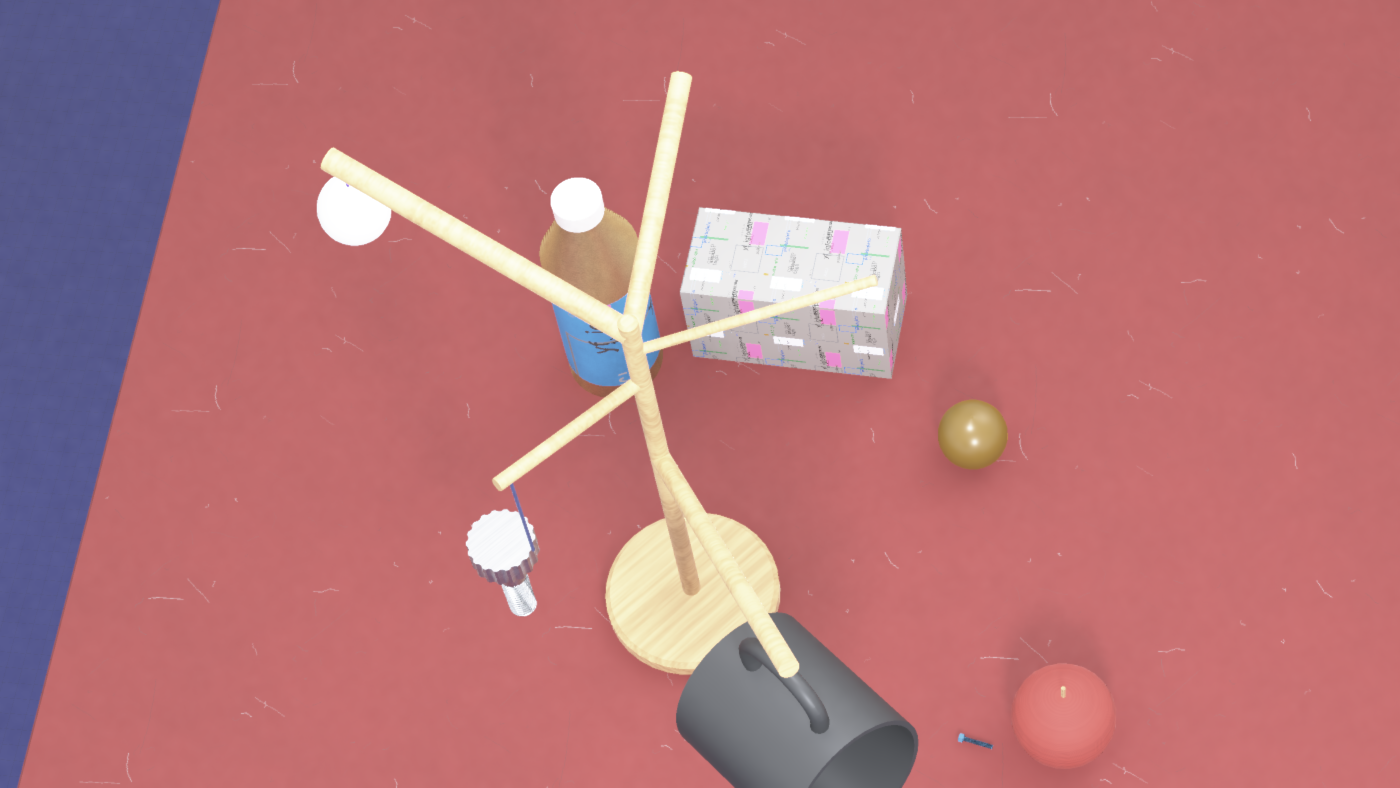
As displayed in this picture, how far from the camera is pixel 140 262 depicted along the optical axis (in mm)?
3063

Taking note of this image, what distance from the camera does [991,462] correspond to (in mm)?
1870

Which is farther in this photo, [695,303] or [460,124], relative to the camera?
[460,124]

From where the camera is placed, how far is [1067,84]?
2.028 metres

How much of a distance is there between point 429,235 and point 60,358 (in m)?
1.092

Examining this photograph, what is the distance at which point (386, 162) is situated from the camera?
2.056m

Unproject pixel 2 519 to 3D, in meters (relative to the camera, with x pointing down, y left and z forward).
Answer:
(0.120, 0.665, 2.929)

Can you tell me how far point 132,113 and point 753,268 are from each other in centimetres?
142.8

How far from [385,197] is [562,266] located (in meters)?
0.236

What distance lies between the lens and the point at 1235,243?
1.952 meters

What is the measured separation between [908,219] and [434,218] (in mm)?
469

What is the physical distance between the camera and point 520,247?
6.592 ft

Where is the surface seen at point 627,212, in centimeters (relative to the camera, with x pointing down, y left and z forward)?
(-11.9, 4.8, 201.4)

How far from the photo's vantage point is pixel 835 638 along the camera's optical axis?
1842mm

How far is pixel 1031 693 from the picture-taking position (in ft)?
5.757

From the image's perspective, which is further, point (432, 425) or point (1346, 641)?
point (432, 425)
